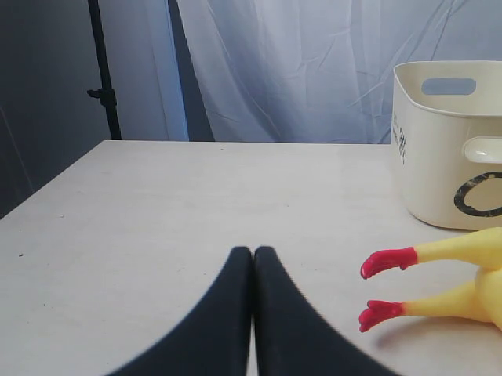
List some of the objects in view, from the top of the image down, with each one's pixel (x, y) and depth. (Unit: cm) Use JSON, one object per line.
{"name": "black metal pole", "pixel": [107, 96], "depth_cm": 81.4}
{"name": "cream plastic bin", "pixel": [446, 124], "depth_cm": 39.1}
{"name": "yellow rubber chicken", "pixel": [480, 299], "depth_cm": 31.1}

